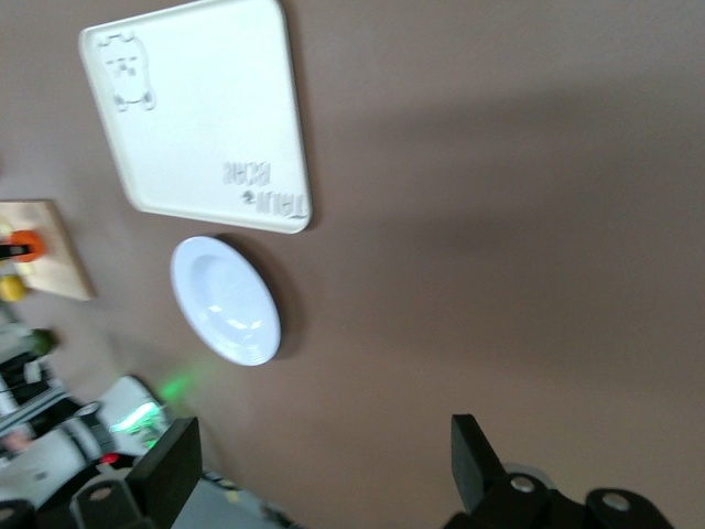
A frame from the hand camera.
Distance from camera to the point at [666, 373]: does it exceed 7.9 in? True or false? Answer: true
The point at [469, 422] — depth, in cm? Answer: Approximately 13.8 cm.
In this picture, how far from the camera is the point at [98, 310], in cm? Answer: 101.2 cm from the camera.
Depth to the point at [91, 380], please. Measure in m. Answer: Somewhere near 1.271 m.
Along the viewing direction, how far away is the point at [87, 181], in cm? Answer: That's 78.3 cm.
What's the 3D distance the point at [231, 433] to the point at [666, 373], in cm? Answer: roughly 79.0 cm
